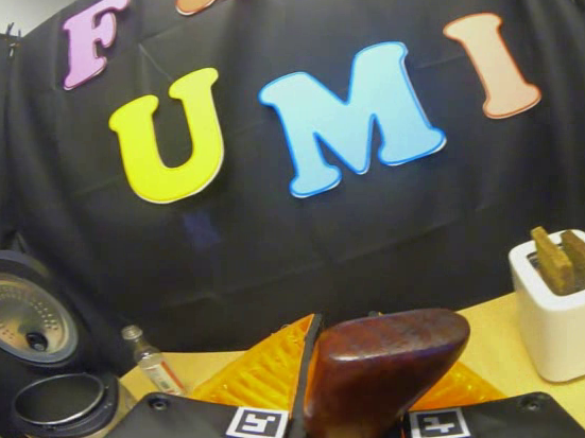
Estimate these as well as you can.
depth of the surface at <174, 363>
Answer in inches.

31.1

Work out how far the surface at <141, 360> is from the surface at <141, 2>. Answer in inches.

40.6

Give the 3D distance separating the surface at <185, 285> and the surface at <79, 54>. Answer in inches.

32.6

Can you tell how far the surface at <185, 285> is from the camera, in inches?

32.4

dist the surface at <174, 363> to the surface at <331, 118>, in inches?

31.5

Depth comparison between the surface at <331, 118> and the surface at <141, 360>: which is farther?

surface at <331, 118>

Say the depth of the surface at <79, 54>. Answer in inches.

30.6

